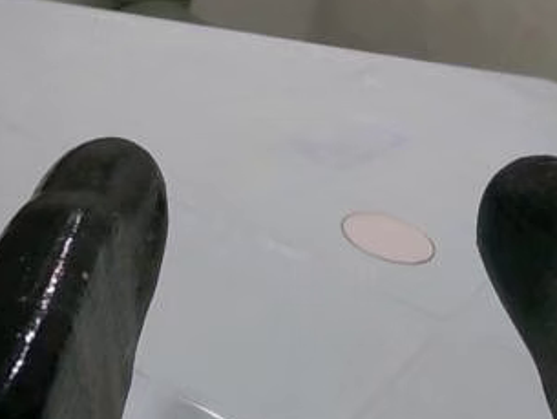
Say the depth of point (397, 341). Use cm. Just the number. 31.7
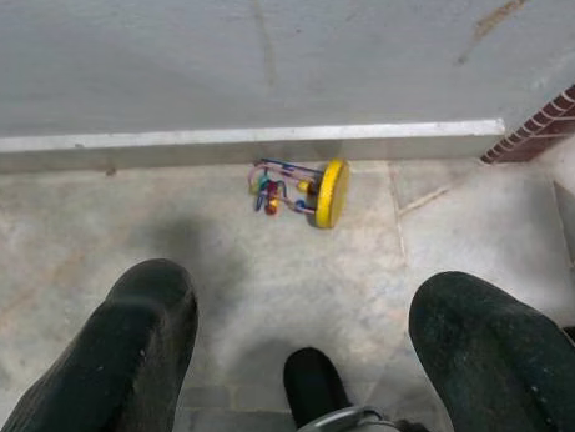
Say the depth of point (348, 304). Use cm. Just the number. 65.6
